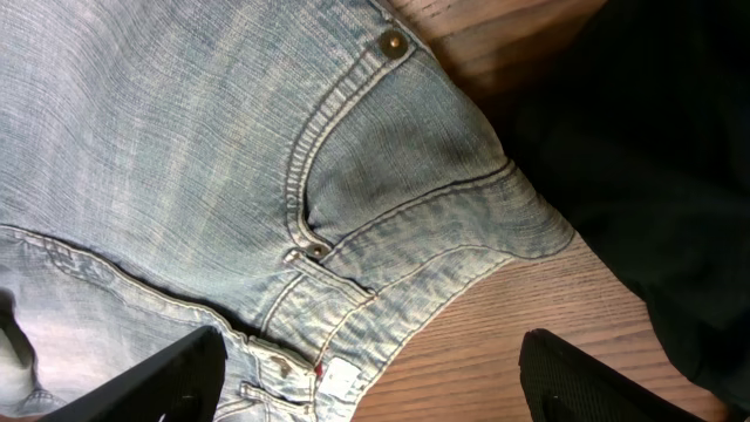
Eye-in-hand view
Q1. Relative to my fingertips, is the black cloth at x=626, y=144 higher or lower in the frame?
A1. higher

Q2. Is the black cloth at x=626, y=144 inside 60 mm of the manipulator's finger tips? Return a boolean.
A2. false

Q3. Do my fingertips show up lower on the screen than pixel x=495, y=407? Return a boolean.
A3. false

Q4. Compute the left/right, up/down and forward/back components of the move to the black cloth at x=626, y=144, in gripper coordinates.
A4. 80 mm right, then 40 mm up, then 45 mm forward

